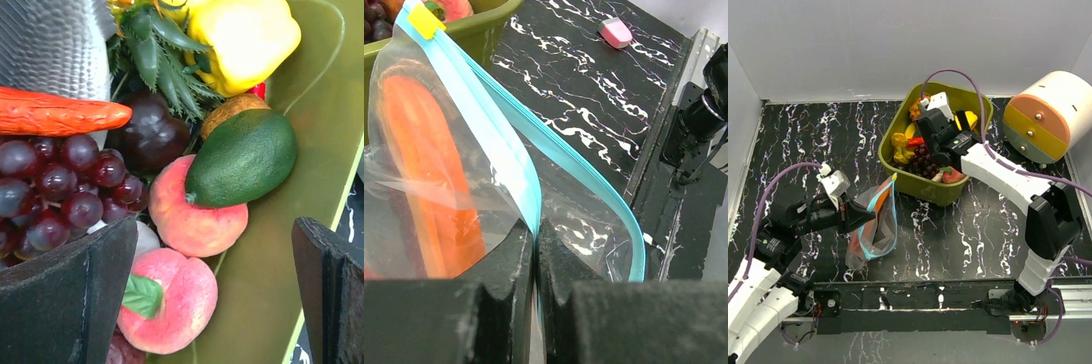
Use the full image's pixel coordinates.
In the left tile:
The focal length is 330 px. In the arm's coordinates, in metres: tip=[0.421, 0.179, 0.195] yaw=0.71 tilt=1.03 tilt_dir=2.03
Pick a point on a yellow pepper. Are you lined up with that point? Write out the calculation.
Yellow pepper: at (243, 38)
Where the gripper would land, going straight down: (169, 221)
Error right in the picture ~ 0.049 m
Error up in the picture ~ 0.136 m
Picture right, in the arm's axes = (cos(yaw), sin(yaw)) = (cos(0.71), sin(0.71)) = (0.758, 0.652)
Picture up, in the arm's axes = (-sin(yaw), cos(yaw)) = (-0.652, 0.758)
Move = error right * picture right + error up * picture up = 0.049 * (0.758, 0.652) + 0.136 * (-0.652, 0.758) = (-0.052, 0.135) m
Target = tip + move = (0.421, 0.179) + (-0.052, 0.135) = (0.369, 0.314) m
Distance to move = sqrt((-0.052)**2 + 0.135**2) = 0.145 m
Lined up (within 0.02 m)? 0.145 >= 0.02, so no
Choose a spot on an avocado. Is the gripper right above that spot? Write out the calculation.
Avocado: at (243, 155)
Where the gripper would land, going straight down: (169, 221)
Error right in the picture ~ 0.037 m
Error up in the picture ~ 0.041 m
Picture right, in the arm's axes = (cos(yaw), sin(yaw)) = (cos(0.71), sin(0.71)) = (0.758, 0.652)
Picture up, in the arm's axes = (-sin(yaw), cos(yaw)) = (-0.652, 0.758)
Move = error right * picture right + error up * picture up = 0.037 * (0.758, 0.652) + 0.041 * (-0.652, 0.758) = (0.001, 0.055) m
Target = tip + move = (0.421, 0.179) + (0.001, 0.055) = (0.422, 0.234) m
Distance to move = sqrt(0.001**2 + 0.055**2) = 0.055 m
Lined up (within 0.02 m)? 0.055 >= 0.02, so no
